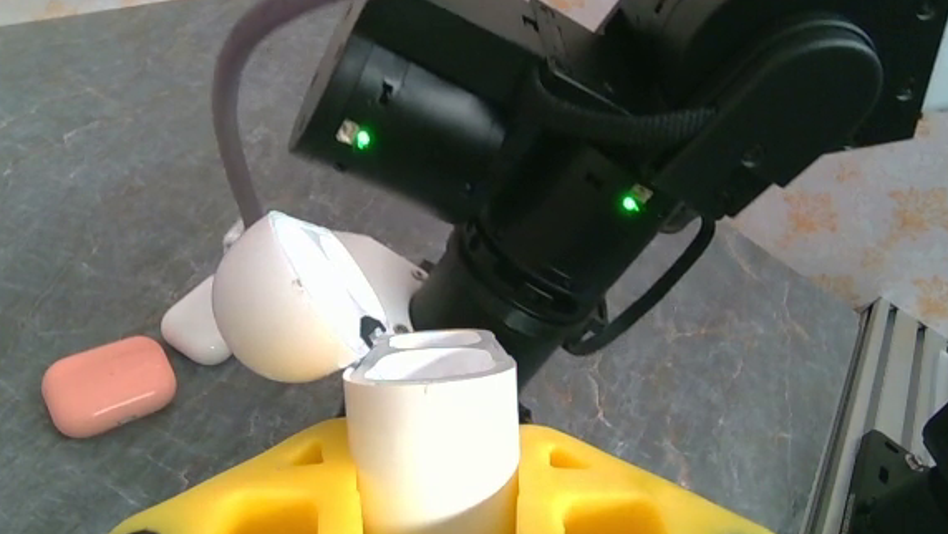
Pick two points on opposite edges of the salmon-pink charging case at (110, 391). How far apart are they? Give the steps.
Real span ≈ 4.2 cm
Opposite edges: (94, 349), (123, 423)
Apparent span = √((123 - 94)² + (423 - 349)²) = 79 px
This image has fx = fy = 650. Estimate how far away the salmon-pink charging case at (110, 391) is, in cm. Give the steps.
Depth = focal length · real span / apparent span = 650 · 4.2 / 79 = 34.6 cm
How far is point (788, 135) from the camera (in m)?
0.162
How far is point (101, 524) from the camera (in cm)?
30.0
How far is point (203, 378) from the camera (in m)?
0.368
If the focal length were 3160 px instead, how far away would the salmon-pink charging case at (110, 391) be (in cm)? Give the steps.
Depth = focal length · real span / apparent span = 3160 · 4.2 / 79 = 168.0 cm
